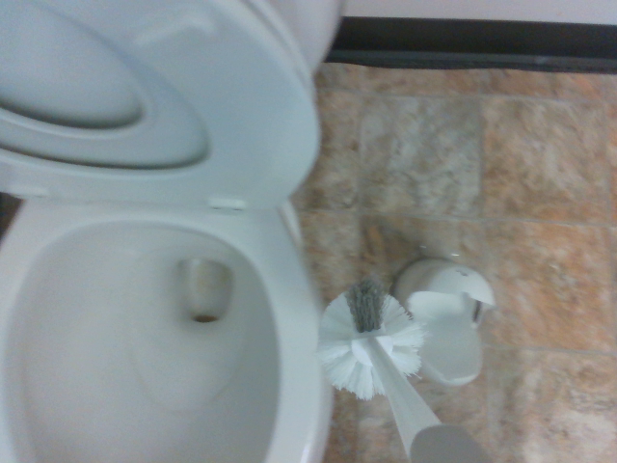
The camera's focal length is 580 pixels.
1. From the camera, how far is the spot at pixel (371, 119)?
37.0 inches
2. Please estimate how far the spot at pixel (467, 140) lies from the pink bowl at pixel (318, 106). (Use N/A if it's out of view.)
N/A
3. Locate a bowl with one point. (Use N/A if it's out of view.)
(145, 338)
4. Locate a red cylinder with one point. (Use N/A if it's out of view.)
N/A
